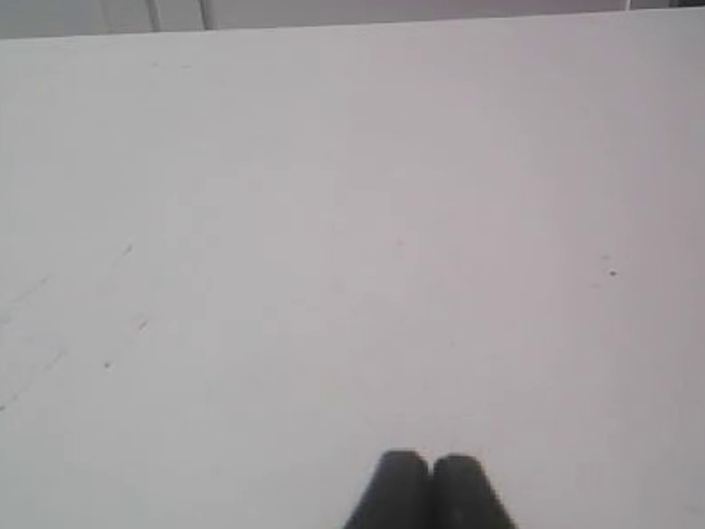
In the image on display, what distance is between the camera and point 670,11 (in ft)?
2.12

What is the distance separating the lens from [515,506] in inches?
11.66

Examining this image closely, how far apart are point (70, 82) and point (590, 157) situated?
1.229ft

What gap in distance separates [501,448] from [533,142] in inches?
9.27

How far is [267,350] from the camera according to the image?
0.38 metres

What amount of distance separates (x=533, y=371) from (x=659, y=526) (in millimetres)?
84

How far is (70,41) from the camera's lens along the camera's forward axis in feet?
2.35

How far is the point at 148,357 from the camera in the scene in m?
0.39

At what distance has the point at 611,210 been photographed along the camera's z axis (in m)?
0.44

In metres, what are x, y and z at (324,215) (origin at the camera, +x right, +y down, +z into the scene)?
(-0.015, -0.026, 0.464)

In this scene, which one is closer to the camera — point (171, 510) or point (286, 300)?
point (171, 510)

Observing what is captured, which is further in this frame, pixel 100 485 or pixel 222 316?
pixel 222 316

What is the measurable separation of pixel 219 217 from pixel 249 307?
8.4cm

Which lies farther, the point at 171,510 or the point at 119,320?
the point at 119,320

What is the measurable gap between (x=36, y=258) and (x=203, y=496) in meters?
0.20

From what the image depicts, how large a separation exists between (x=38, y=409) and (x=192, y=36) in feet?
1.34

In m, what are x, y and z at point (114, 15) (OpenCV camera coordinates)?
(-0.237, -0.250, 0.915)

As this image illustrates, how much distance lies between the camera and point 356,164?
0.51 meters

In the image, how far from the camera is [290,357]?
375 millimetres

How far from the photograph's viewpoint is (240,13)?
90.7 cm

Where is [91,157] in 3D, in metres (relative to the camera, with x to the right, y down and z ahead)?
(-0.156, -0.064, 0.547)
